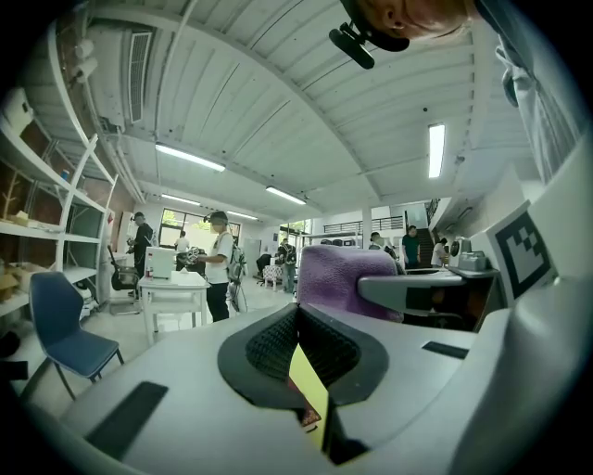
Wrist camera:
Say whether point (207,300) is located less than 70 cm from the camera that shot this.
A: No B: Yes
A

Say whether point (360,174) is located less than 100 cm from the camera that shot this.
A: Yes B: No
B

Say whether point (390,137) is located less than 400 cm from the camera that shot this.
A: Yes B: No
A

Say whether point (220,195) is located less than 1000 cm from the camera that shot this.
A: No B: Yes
B

